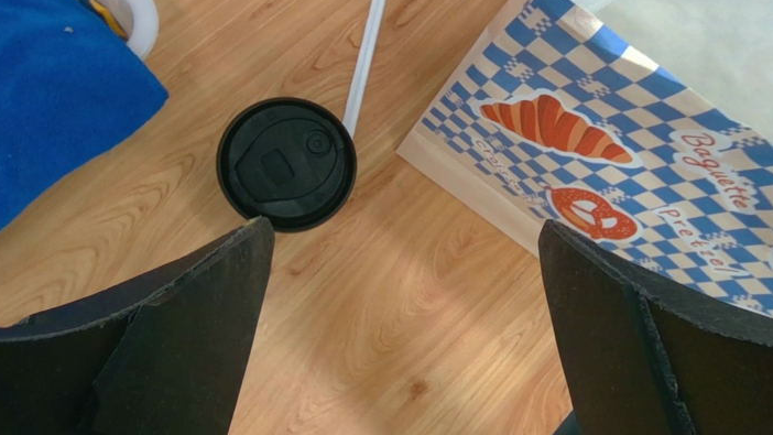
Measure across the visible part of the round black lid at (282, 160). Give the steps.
True size ≈ 8.7 cm
Opposite edges: (222, 136), (352, 189)
Size in the image = √((352 − 222)² + (189 − 136)²) = 140 px
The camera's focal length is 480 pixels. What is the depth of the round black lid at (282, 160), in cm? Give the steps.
Distance = focal length × true size ÷ size in the image = 480 × 8.7 ÷ 140 = 29.8 cm
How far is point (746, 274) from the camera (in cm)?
23.1
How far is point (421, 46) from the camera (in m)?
0.44
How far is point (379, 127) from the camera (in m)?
0.42
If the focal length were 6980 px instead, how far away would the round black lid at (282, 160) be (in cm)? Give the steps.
Distance = focal length × true size ÷ size in the image = 6980 × 8.7 ÷ 140 = 433.8 cm
